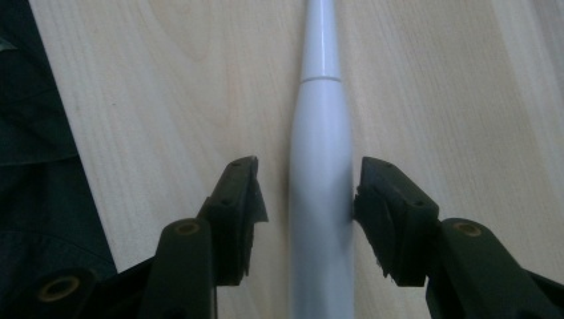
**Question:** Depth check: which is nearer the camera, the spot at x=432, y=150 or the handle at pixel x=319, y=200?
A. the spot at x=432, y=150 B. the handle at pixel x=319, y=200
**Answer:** B.

